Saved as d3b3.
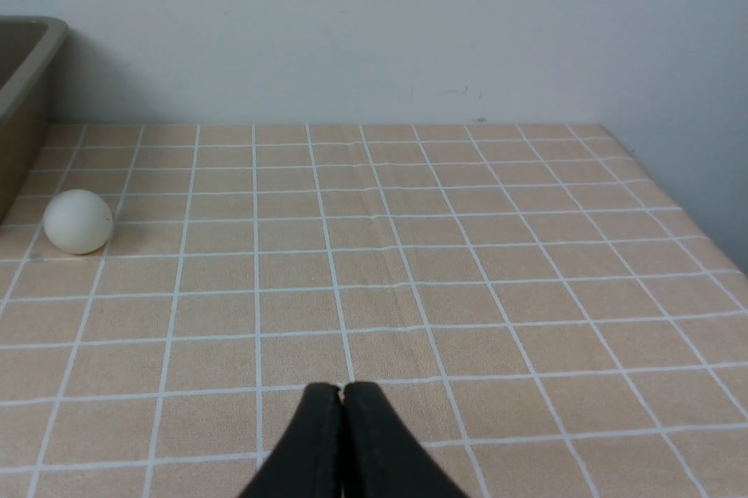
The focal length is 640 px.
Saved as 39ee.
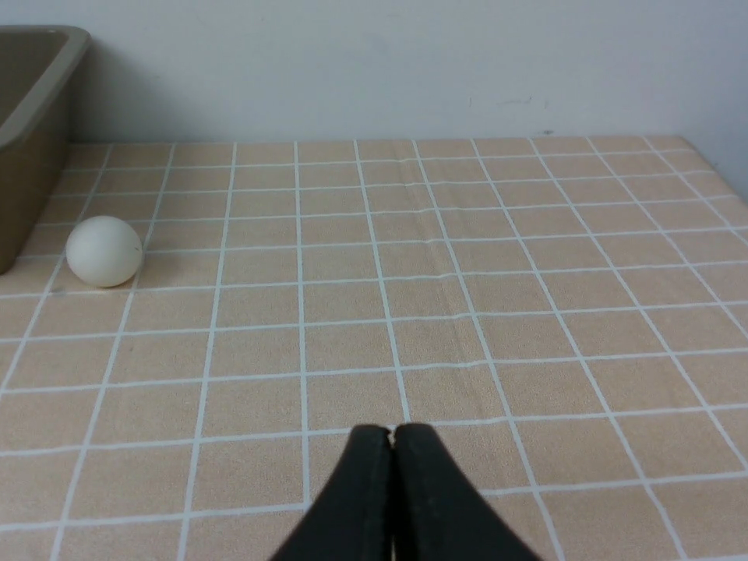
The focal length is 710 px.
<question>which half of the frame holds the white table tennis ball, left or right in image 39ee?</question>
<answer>left</answer>
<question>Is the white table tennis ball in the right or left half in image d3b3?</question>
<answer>left</answer>
